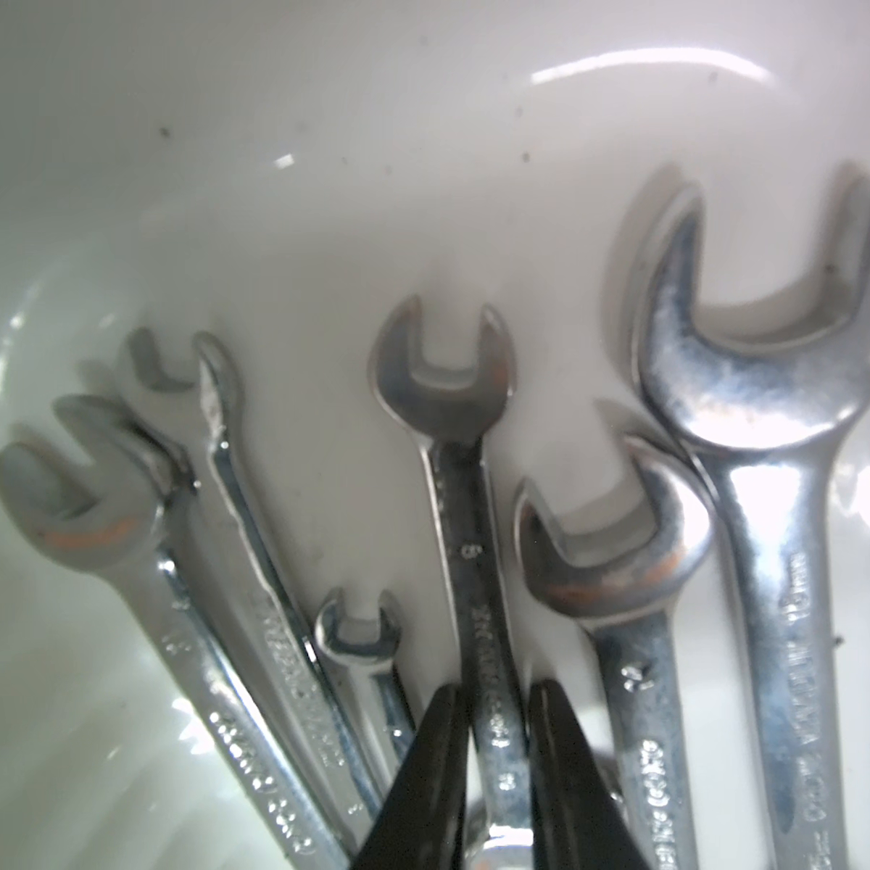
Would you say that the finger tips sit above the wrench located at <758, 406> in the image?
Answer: no
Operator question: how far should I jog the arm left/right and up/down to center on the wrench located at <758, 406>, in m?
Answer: right 0.034 meters and up 0.061 meters
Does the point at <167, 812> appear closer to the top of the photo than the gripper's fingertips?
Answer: no
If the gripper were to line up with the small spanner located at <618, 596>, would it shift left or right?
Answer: right
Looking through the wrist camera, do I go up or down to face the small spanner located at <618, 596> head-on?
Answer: up
